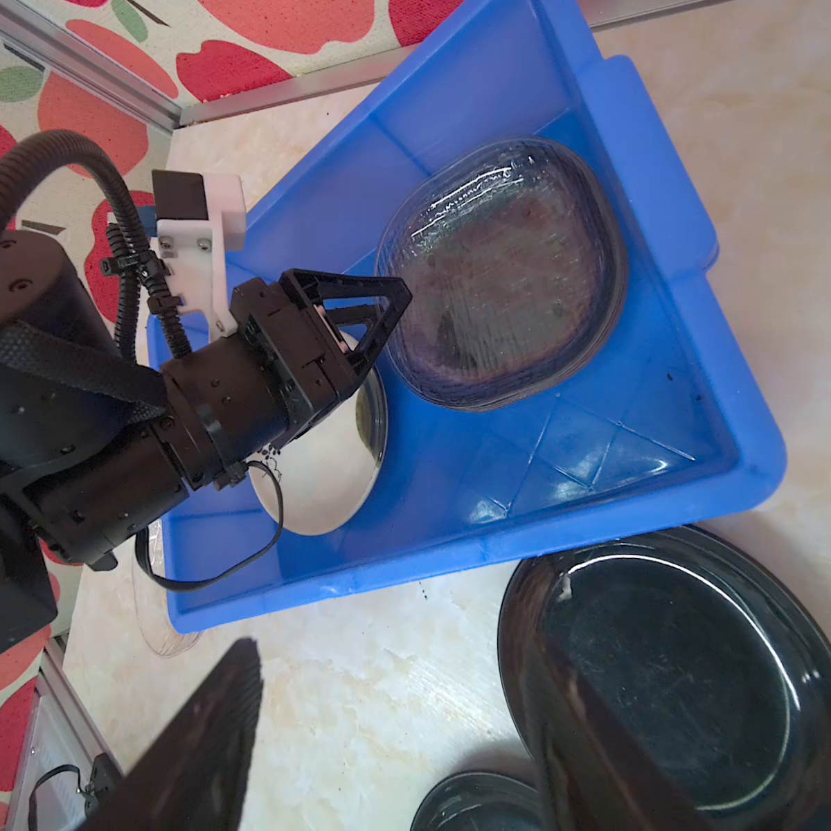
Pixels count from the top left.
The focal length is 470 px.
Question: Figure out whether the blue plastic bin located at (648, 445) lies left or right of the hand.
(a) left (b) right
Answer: (b)

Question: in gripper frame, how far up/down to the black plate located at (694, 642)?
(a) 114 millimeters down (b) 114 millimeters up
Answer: (a)

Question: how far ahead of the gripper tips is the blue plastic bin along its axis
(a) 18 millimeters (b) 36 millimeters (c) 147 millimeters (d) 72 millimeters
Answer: (c)

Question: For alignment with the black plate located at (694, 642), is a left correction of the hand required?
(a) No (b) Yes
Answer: (a)

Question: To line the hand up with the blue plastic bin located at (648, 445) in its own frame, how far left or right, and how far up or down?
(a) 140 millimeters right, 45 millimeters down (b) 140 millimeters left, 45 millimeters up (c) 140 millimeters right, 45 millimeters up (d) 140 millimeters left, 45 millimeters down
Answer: (a)

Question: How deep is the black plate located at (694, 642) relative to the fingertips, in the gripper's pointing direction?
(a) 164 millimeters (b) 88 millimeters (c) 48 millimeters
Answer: (b)

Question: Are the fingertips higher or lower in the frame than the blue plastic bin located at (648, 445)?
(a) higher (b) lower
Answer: (b)

